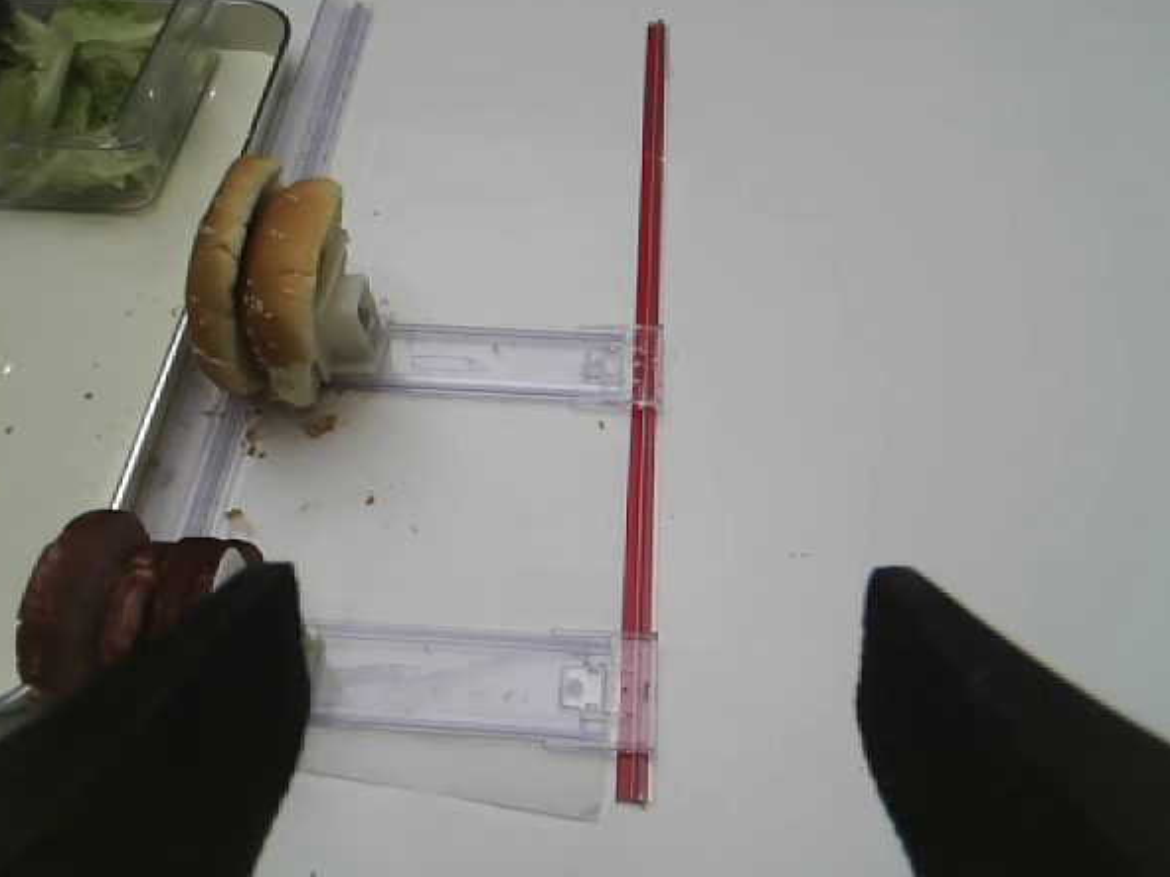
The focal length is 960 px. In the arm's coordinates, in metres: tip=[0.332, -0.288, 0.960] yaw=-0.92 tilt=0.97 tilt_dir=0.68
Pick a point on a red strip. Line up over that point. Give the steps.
Red strip: pixel (643, 463)
Where the gripper would land: (598, 874)
Gap right in the picture ≈ 0.018 m
Gap up in the picture ≈ 0.143 m
Picture right, in the arm's axes = (cos(yaw), sin(yaw)) = (cos(-0.92), sin(-0.92)) = (0.606, -0.796)
Picture up, in the arm's axes = (-sin(yaw), cos(yaw)) = (0.796, 0.606)
Move = gap right × picture right + gap up × picture up = 0.018 × (0.606, -0.796) + 0.143 × (0.796, 0.606) = (0.125, 0.072) m
Target = tip + move = (0.332, -0.288) + (0.125, 0.072) = (0.457, -0.216) m
Distance to move = √(0.125² + 0.072²) = 0.144 m
Lined up to begin with (within 0.02 m)? 0.144 ≥ 0.02, so no
